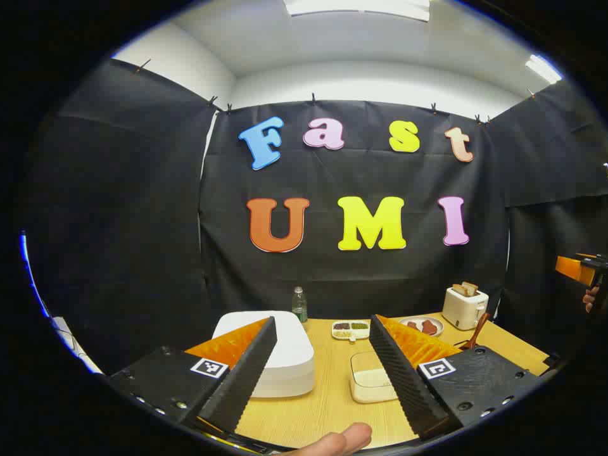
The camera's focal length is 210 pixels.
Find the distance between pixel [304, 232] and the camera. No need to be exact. 98 cm.
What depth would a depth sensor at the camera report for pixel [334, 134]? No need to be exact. 98 cm, roughly.
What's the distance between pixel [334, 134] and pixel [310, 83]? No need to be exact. Roughly 60 cm in a straight line.
